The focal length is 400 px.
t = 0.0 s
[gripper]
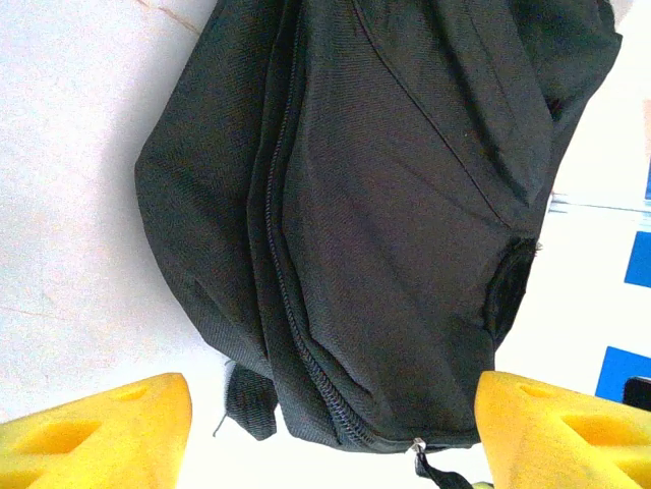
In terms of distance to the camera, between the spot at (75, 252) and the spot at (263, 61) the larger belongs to the spot at (263, 61).
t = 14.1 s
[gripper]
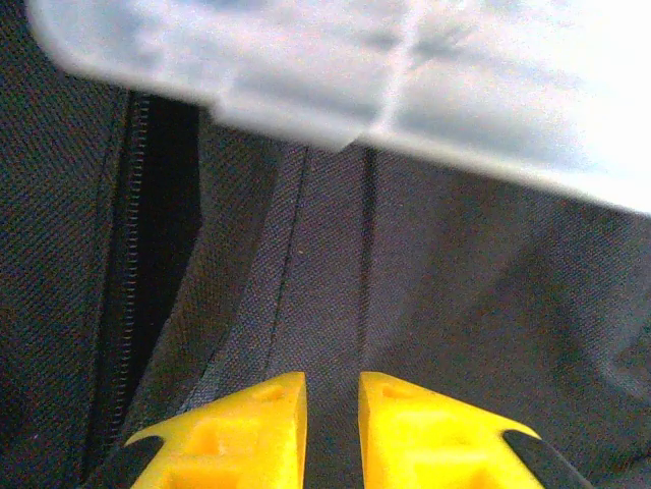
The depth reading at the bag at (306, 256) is 12.7 cm.
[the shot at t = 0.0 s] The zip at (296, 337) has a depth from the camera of 15.8 cm.
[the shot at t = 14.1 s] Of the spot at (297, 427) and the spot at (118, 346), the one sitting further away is the spot at (118, 346).
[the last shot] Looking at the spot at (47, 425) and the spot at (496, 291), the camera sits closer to the spot at (47, 425).
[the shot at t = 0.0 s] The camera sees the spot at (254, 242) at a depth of 15.7 cm.
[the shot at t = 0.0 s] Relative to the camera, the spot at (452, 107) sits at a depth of 24.6 cm.
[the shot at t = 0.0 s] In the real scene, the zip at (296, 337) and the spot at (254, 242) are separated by 4.1 cm, point to point.
